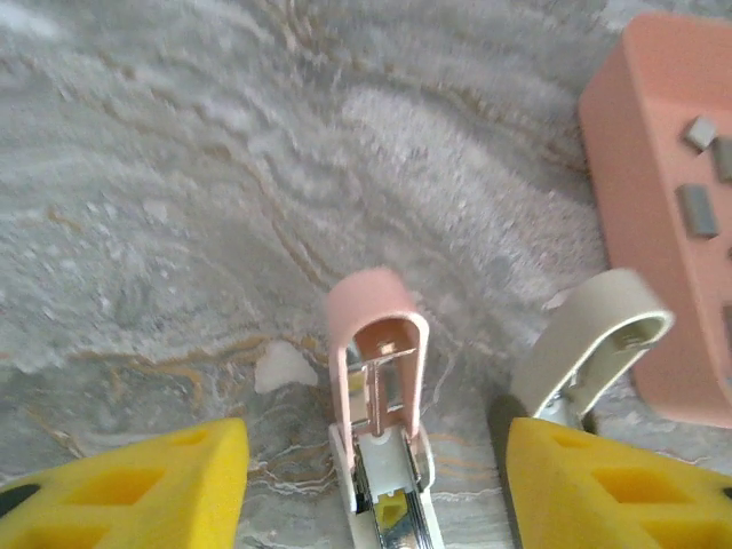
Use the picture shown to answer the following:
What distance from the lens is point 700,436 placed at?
0.183 metres

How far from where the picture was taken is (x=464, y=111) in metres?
0.215

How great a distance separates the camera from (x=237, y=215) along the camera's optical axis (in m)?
0.173

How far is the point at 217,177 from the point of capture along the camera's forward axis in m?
0.177

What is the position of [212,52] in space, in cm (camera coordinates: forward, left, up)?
(19.6, 7.0, 9.8)

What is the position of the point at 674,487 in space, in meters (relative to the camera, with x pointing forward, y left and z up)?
(0.063, -0.043, -0.030)

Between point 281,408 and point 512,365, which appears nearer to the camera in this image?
point 281,408

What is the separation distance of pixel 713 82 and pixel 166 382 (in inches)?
11.69

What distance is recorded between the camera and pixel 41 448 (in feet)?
0.442

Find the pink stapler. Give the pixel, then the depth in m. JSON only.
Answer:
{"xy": [376, 332], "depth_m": 0.104}

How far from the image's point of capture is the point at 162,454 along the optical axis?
2.88 inches

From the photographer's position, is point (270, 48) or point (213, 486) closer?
point (213, 486)

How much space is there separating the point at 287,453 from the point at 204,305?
0.059 metres

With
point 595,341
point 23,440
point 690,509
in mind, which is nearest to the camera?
point 690,509

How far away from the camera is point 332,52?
0.690 feet

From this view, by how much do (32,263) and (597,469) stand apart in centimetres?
17.6

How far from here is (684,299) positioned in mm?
156

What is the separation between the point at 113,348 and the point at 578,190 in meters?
0.206
